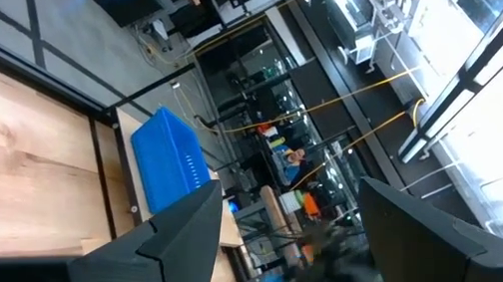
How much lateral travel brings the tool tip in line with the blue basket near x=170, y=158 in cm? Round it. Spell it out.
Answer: Left thirteen centimetres
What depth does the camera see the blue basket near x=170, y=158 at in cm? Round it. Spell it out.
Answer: Forty-two centimetres
